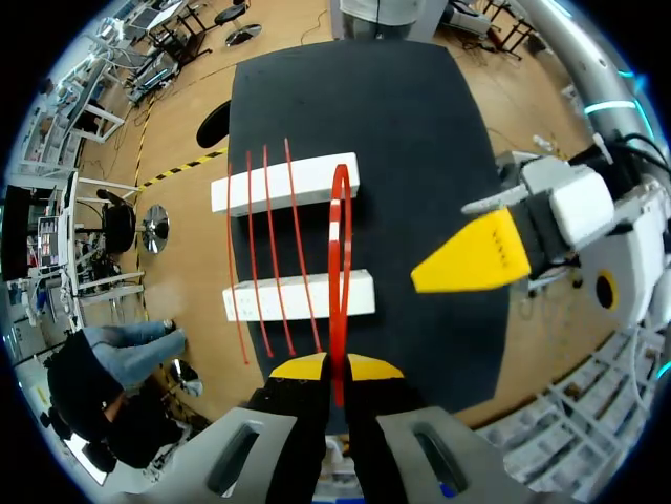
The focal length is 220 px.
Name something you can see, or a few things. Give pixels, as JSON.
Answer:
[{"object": "tape", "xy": [340, 167]}]

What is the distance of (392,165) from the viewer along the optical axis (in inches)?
18.08

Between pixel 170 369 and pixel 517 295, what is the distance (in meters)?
2.900

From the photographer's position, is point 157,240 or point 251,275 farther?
point 157,240

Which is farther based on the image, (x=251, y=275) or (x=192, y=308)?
(x=192, y=308)

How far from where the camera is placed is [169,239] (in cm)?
128.3

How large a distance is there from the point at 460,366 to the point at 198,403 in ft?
6.915

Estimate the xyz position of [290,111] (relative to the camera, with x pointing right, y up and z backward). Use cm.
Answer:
(-12.3, 36.6, -45.3)

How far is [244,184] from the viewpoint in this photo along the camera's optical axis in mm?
361

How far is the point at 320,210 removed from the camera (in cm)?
47.0

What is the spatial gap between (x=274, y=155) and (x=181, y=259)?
1.299m

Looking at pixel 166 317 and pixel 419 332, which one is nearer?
pixel 419 332

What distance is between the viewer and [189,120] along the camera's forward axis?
1.210m

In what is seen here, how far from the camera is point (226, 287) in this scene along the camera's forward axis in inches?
50.67

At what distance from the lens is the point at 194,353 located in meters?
1.344

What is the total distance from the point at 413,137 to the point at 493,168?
0.234m

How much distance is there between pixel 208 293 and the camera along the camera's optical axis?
4.258 ft

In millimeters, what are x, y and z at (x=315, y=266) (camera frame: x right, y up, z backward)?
(-55, -14, -480)
